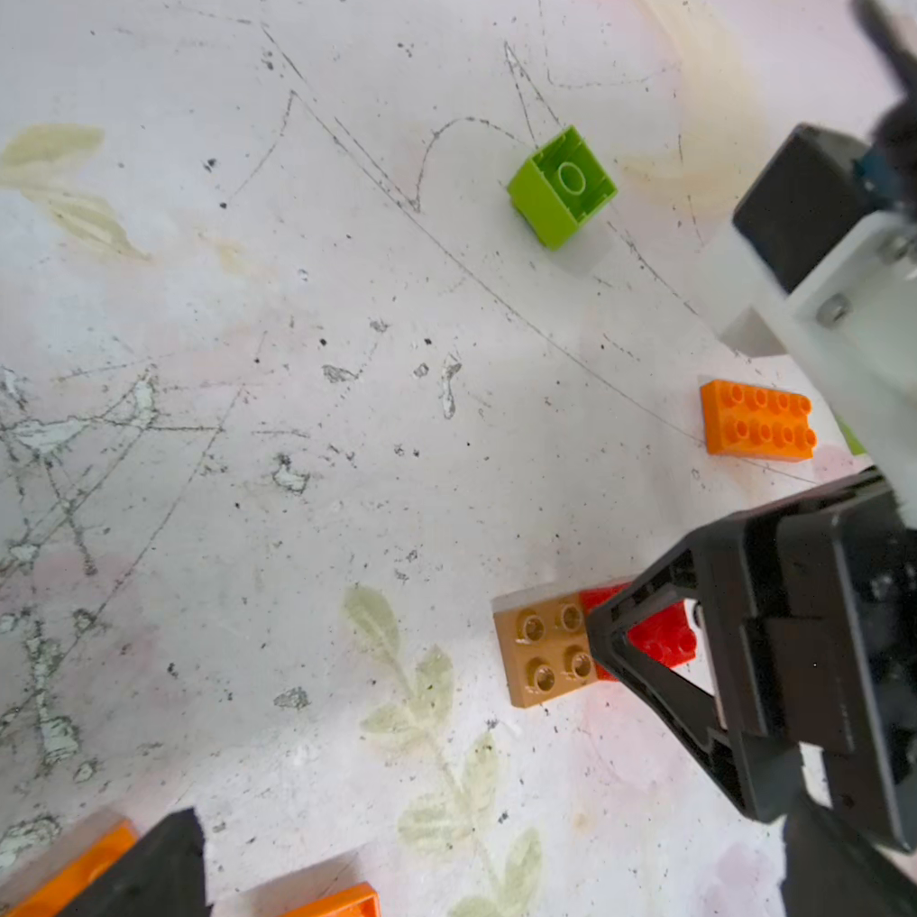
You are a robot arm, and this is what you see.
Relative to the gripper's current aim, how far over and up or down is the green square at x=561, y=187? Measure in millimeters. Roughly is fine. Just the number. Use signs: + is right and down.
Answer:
[26, -83]
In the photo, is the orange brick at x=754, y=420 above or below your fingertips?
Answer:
above
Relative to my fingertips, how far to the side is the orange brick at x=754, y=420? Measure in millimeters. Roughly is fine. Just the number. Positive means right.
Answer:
123
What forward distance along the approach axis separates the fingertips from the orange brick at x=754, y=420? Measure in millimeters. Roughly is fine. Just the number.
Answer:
215
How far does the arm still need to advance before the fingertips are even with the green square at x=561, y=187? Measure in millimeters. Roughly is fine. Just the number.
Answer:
209
